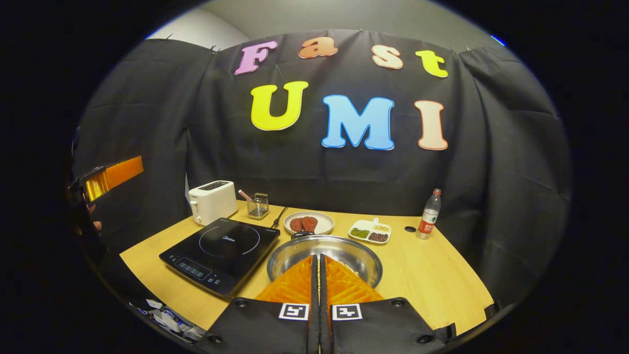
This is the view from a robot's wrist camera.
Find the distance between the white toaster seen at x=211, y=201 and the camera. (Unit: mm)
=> 583
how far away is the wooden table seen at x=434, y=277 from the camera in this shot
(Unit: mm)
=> 317
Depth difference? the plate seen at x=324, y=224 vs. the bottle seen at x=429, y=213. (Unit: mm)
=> 171
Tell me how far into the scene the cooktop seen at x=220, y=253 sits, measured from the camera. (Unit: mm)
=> 373
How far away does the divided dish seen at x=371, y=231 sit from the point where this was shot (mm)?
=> 616
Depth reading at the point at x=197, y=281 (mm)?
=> 241
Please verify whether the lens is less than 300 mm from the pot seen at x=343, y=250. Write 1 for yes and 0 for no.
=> 0
